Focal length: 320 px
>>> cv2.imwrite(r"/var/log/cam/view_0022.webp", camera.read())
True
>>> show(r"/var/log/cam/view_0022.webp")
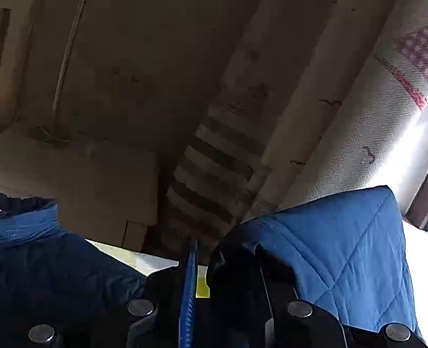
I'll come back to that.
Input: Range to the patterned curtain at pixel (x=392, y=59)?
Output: Roughly 30 cm from the viewpoint.
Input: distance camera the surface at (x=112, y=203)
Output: About 72 cm from the camera.
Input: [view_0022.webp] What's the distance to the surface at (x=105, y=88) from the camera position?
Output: 96 cm, roughly.
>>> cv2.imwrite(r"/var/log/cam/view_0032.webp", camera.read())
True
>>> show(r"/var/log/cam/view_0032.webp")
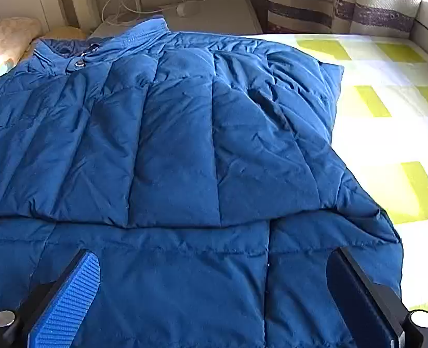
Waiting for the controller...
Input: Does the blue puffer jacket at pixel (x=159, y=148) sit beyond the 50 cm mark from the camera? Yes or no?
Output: No
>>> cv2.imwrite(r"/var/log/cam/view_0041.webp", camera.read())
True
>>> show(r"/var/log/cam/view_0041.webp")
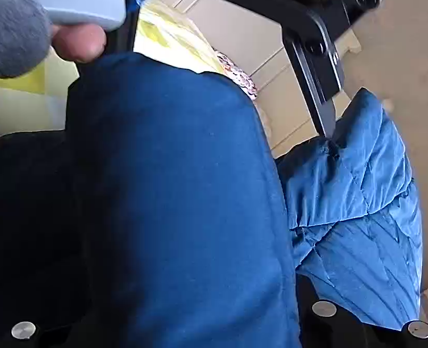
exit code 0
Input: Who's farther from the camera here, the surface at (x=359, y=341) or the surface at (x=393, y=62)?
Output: The surface at (x=393, y=62) is more distant.
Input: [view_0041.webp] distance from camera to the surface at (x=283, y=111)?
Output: Maybe 131 cm.
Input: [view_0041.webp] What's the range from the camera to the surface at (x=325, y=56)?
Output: I'd estimate 12 cm.
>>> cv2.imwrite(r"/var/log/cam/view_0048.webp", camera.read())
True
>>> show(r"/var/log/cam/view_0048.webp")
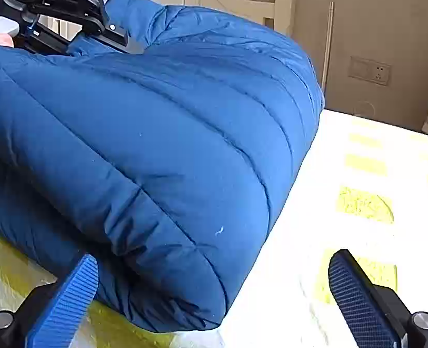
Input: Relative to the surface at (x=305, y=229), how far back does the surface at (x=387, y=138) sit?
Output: Looks like 26 cm.
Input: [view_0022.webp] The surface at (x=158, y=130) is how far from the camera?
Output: About 105 cm.
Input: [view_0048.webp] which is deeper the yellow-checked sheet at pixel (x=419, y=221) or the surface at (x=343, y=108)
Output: It would be the surface at (x=343, y=108).
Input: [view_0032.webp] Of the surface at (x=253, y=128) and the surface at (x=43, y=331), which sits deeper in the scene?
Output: The farther one is the surface at (x=253, y=128).
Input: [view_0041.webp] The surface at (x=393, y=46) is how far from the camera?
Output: I'd say 113 cm.
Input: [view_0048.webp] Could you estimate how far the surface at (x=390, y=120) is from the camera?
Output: Somewhere near 119 cm.
